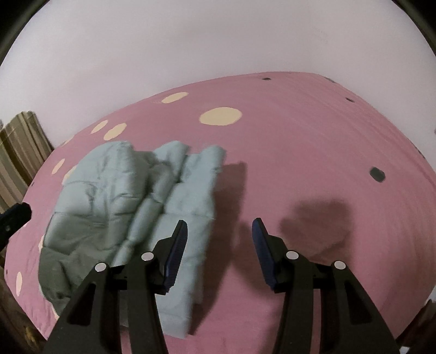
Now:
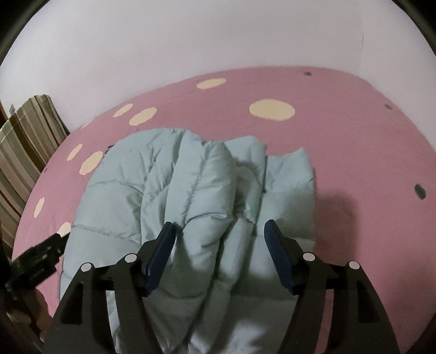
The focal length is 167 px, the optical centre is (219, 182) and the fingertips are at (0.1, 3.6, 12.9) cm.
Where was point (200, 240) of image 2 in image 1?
[114, 211]
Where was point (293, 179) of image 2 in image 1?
[200, 170]
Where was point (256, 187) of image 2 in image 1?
[168, 178]
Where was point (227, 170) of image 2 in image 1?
[132, 164]
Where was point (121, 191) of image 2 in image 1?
[82, 187]
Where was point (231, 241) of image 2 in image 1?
[138, 214]
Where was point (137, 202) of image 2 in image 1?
[92, 194]
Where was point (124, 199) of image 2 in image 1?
[83, 193]
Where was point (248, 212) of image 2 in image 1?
[156, 195]
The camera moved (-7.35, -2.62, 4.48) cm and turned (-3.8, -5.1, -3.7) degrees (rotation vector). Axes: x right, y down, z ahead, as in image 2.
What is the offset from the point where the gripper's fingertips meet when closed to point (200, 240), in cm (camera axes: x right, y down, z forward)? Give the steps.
Same point in image 1: (114, 211)
Lens distortion: too large to triangulate
Depth by eye ≈ 10.4 cm
Right of the camera ≈ -1.2 cm
Down from the camera ≈ 3.8 cm
From the fingertips = (right, down, depth) − fingertips = (-1.2, 3.8, 10.4) − (0.1, 3.6, 12.9) = (-1.3, 0.2, -2.5) cm
Between the fingers? yes
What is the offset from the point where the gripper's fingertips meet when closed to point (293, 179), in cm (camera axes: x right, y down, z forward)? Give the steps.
Same point in image 1: (200, 170)
Lens distortion: small
With the camera's turn undone = (200, 170) rotated by (3.8, 5.1, 3.7) degrees = (216, 158)
Shift in x = 216 − 293 = -77 px
Pixels from centre = 216 − 219 = -3 px
Depth = (focal length × move right − pixels from centre × move ahead) / shift = (167 × (-7.35) − (-3) × 4.48) / (-77) = (-1227.45 − (-13.44)) / (-77) = -1214.01 / (-77) = 15.8 cm
Right of the camera ≈ 7.5 cm
Down from the camera ≈ -0.4 cm
From the fingertips = (right, down, depth) − fingertips = (7.5, -0.4, 15.8) − (0.1, 3.6, 12.9) = (7.4, -4.0, 2.9) cm
Between the fingers? no
